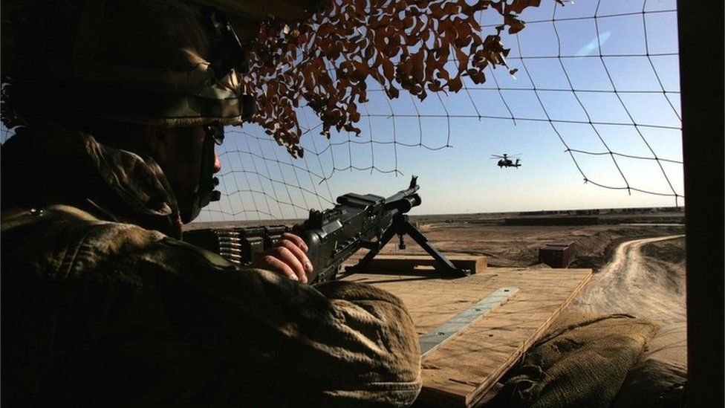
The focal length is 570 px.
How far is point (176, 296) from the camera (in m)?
0.676
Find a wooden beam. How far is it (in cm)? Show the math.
Location: (423, 262)
Edges: (365, 267), (484, 262)
Apparent span = sqrt((484 - 365)^2 + (267 - 262)^2) = 119 px
Actual span: about 47.9 cm
Depth = focal length * actual span / apparent span = 570 * 47.9 / 119 = 229.4 cm
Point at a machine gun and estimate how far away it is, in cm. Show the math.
Location: (331, 234)
Edges: (186, 241), (467, 270)
Apparent span = sqrt((467 - 186)^2 + (270 - 241)^2) = 282 px
Actual span: about 77.2 cm
Depth = focal length * actual span / apparent span = 570 * 77.2 / 282 = 156.0 cm
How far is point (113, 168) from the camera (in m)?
0.795
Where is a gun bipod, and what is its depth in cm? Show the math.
Location: (418, 237)
Edges: (378, 240), (470, 271)
Apparent span = sqrt((470 - 378)^2 + (271 - 240)^2) = 97 px
Actual span: about 36.8 cm
Depth = focal length * actual span / apparent span = 570 * 36.8 / 97 = 216.2 cm
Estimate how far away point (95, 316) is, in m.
0.665
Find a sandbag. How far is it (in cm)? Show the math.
Location: (576, 363)
Edges: (480, 404), (657, 324)
Apparent span = sqrt((657 - 480)^2 + (404 - 324)^2) = 194 px
Actual span: about 43.8 cm
Depth = focal length * actual span / apparent span = 570 * 43.8 / 194 = 128.7 cm
